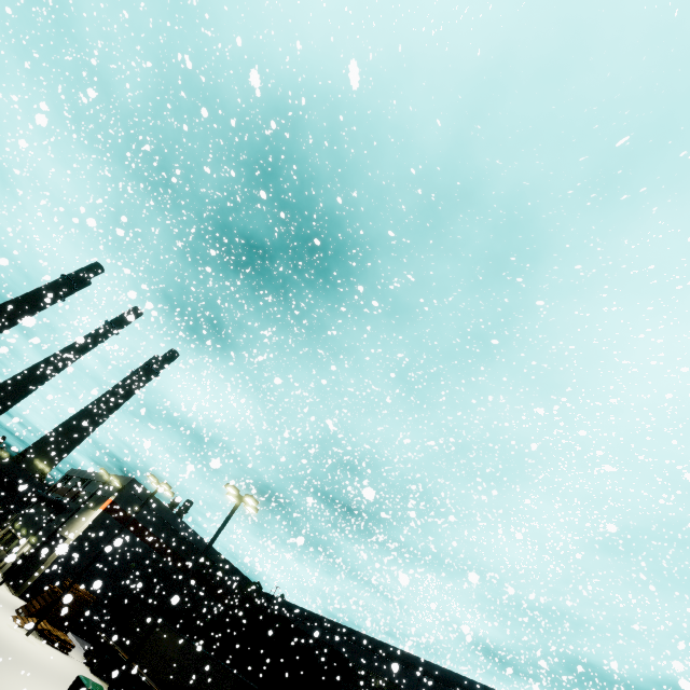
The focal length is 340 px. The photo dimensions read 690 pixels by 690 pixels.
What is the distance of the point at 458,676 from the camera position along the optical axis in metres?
27.1

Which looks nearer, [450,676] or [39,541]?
[450,676]

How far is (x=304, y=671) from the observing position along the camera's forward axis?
25297 millimetres

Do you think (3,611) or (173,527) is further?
(173,527)

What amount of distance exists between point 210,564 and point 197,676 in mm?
18621

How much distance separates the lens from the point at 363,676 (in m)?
30.5

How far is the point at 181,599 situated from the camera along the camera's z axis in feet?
118

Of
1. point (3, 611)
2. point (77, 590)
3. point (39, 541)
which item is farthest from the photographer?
point (39, 541)

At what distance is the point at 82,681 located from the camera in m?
14.0

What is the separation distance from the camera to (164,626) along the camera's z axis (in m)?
26.1

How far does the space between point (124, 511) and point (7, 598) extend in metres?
9.57

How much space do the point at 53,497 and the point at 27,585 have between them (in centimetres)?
1359

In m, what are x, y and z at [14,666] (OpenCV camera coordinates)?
(-14.03, 13.66, 14.65)

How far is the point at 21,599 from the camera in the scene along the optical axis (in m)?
27.1

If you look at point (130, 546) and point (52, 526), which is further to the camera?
point (52, 526)

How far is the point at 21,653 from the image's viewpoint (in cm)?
1650

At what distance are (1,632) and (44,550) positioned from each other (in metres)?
19.5

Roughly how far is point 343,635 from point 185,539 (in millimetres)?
18928

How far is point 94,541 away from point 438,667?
1250 inches

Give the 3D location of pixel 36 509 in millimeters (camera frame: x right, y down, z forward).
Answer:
(-38331, 20403, 42812)

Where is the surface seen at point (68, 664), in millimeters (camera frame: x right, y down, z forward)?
(-15868, 18343, 19797)

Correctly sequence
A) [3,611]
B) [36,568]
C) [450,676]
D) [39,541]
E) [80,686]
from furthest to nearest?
[39,541], [36,568], [450,676], [3,611], [80,686]

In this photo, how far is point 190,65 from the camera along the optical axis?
24.7ft
